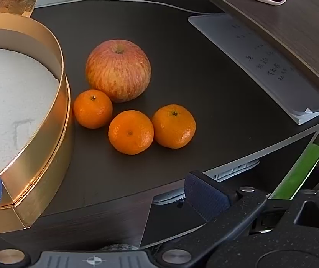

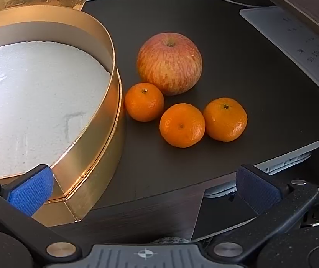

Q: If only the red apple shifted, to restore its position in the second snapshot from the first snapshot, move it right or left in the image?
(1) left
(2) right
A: (2)
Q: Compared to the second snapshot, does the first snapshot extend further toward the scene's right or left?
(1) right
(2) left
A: (1)
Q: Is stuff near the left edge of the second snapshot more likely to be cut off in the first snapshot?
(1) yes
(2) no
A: (1)
